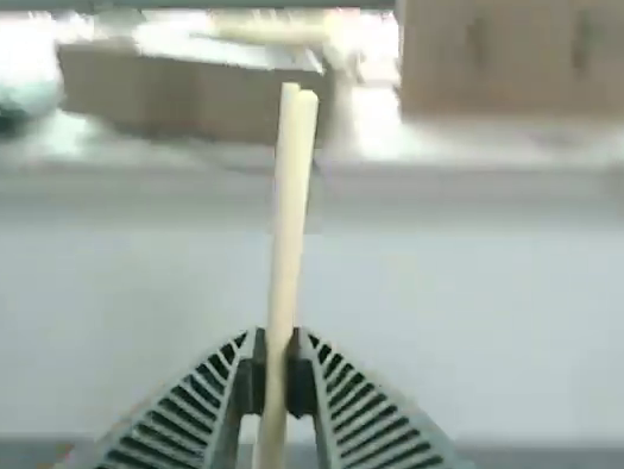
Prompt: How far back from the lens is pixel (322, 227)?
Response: 404 mm.

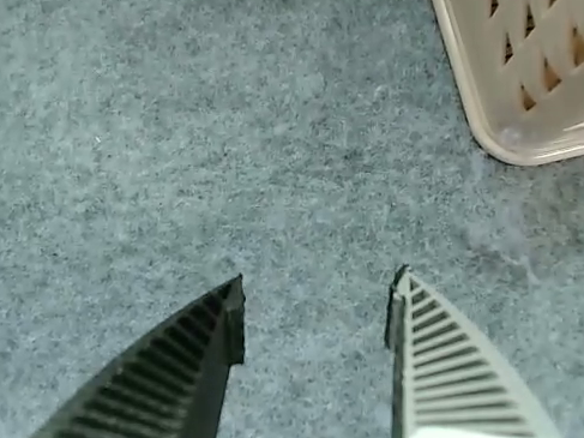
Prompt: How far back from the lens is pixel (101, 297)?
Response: 179 mm.

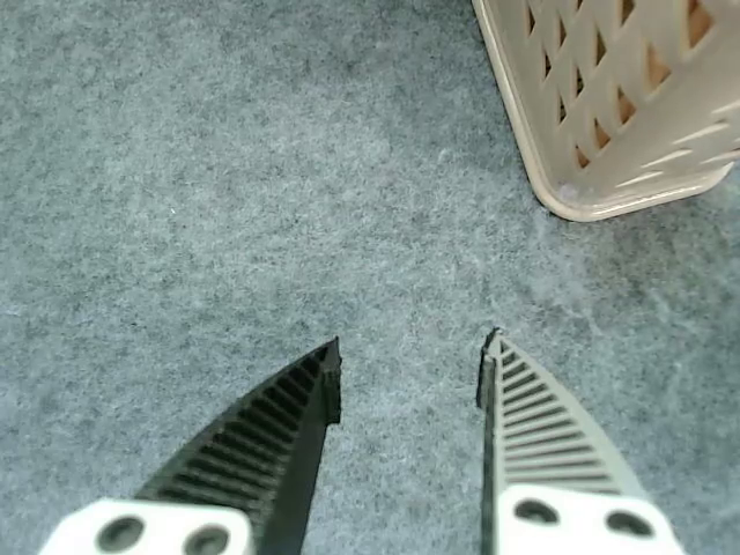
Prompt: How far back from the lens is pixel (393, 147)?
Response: 190 mm.

